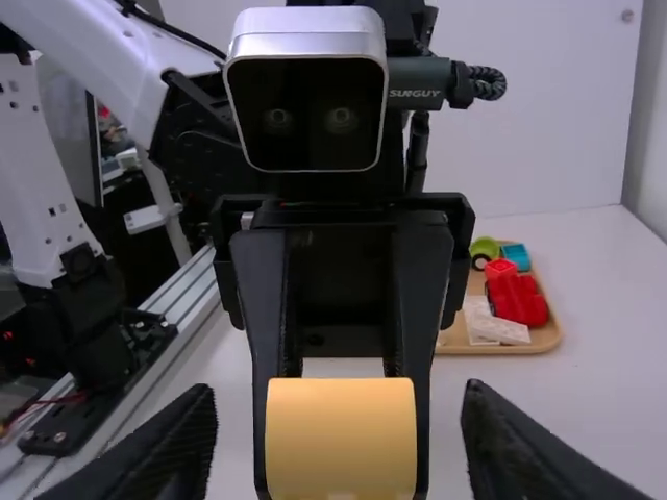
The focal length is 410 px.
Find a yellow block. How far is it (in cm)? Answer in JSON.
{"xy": [341, 434], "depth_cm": 8.4}
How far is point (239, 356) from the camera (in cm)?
54.5
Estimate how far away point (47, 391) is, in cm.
47.4
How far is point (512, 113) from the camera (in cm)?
69.1
